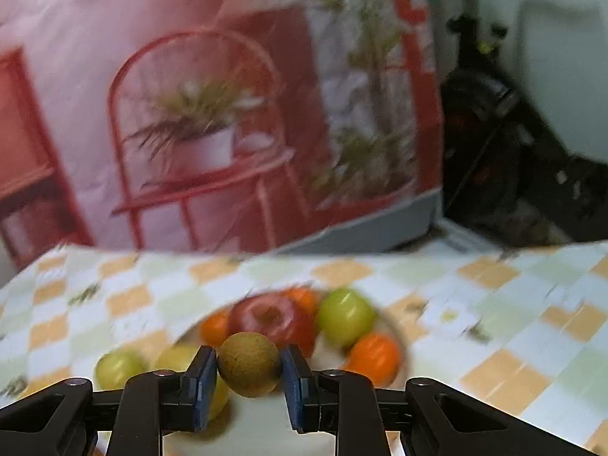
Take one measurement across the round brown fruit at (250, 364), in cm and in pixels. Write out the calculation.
Real size ~ 2.3 cm
Edge pixels: (244, 332), (256, 397)
Size in the image = sqrt((256 - 244)**2 + (397 - 332)**2) = 66 px
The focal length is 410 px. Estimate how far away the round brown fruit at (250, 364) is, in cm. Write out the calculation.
Distance from the camera = focal length * real size / size in the image = 410 * 2.3 / 66 = 14.3 cm
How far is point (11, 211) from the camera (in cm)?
81.2
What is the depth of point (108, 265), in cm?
58.1
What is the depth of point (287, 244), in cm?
110.5
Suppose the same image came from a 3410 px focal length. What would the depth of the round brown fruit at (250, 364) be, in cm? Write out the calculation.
Distance from the camera = focal length * real size / size in the image = 3410 * 2.3 / 66 = 118.8 cm
